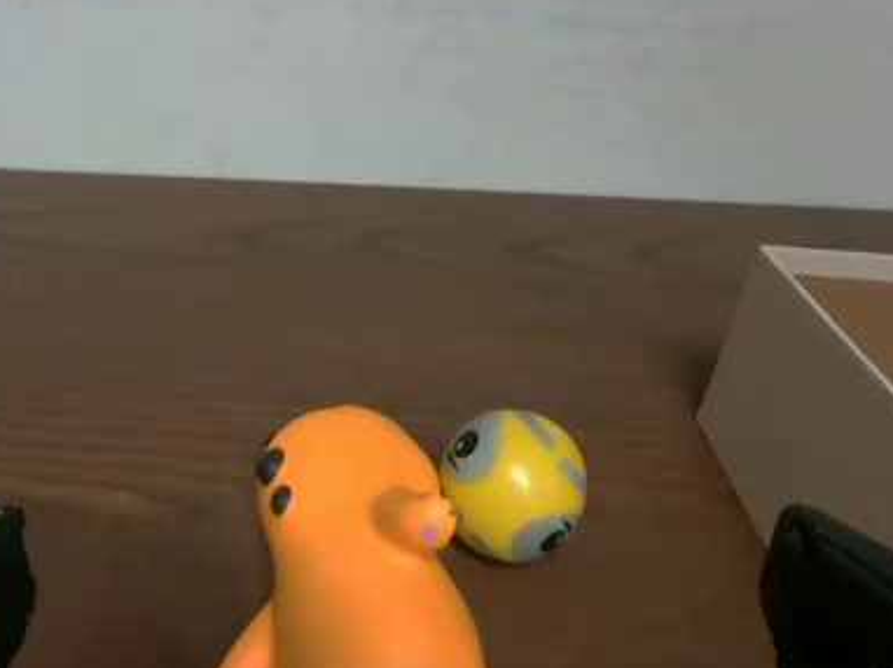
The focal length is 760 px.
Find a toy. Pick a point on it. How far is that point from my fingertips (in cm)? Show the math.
Where the fingertips would meet: at (378, 550), depth: about 9.5 cm
Toy: at (513, 470), depth: about 28.9 cm
Ahead = object depth - fingertip depth = 28.9 - 9.5 = 19.4 cm
Right of the fingertips: about 4.9 cm
Down from the fingertips: about 3.8 cm
Distance = sqrt(ahead^2 + right^2 + down^2) = sqrt(19.4^2 + 4.9^2 + 3.8^2) = 20.4 cm
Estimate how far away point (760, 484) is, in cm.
33.3
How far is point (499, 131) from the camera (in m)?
0.608
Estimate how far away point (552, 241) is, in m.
0.564
